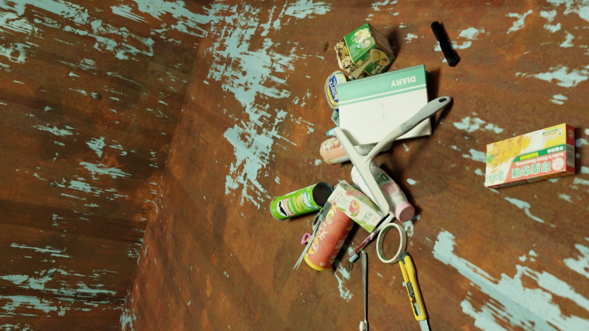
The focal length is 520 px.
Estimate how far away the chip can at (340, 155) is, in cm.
124.3
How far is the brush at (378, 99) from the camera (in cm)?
120.9
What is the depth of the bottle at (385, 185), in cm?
111.7
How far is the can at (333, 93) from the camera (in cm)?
134.0
